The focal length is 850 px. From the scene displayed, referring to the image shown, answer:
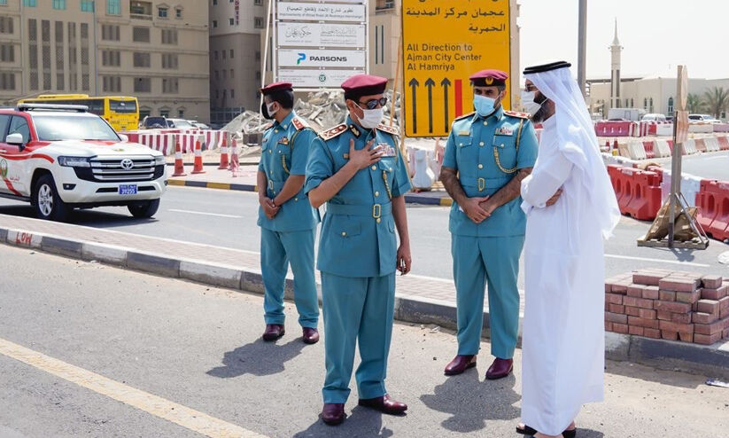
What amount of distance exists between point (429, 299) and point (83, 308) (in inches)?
115

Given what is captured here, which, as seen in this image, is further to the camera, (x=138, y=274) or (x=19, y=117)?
(x=19, y=117)

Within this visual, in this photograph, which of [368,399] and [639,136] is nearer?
[368,399]

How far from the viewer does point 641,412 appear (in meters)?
4.64

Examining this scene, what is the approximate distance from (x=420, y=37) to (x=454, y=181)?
41.0ft

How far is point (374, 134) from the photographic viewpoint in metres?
4.55

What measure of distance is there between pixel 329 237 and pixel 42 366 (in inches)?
88.6

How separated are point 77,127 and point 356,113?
35.2 feet

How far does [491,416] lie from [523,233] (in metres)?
1.31

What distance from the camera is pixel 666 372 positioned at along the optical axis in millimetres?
5324

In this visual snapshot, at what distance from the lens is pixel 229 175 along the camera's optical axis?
2423cm

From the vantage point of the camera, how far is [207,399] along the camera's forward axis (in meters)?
4.90

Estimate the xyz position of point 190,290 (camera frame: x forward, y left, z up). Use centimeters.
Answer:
(796, 163, -66)

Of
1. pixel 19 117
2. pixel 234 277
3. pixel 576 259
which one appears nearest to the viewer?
pixel 576 259

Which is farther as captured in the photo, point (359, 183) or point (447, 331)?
point (447, 331)

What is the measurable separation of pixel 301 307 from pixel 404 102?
11592mm

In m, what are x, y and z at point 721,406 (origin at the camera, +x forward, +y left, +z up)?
(4.73, -1.98, -1.04)

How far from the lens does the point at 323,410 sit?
4527 millimetres

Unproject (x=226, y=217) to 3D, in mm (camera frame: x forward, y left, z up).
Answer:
(14391, 2328, 22)

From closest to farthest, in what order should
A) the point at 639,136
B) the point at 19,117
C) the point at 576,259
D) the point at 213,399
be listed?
1. the point at 576,259
2. the point at 213,399
3. the point at 19,117
4. the point at 639,136

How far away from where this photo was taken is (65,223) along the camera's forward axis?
1250cm

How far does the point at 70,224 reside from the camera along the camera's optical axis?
39.4ft

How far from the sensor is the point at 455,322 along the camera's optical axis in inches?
252
